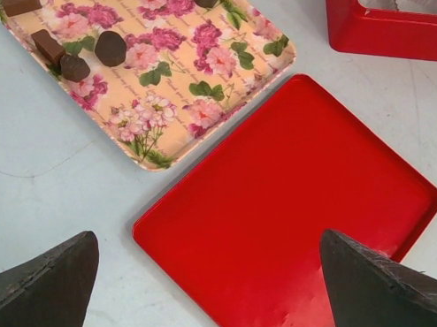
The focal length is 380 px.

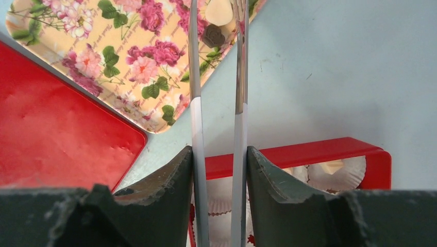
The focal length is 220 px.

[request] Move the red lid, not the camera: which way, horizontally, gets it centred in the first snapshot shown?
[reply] Left.
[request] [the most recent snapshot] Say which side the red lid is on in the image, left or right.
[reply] Left.
